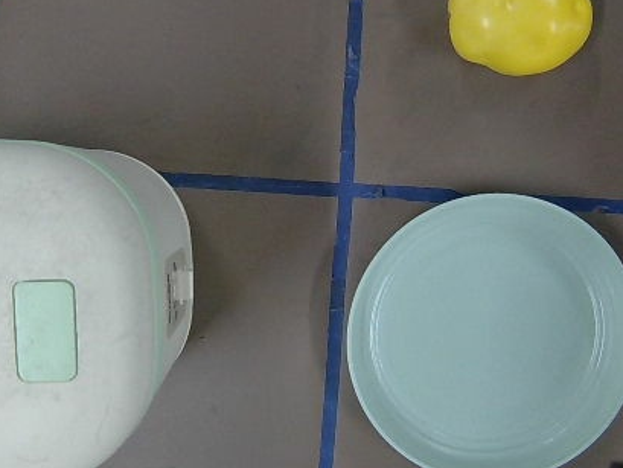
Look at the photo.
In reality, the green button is 2.5 cm wide.
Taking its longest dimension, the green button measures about 4.4 cm.
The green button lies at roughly 30.5 cm from the camera.
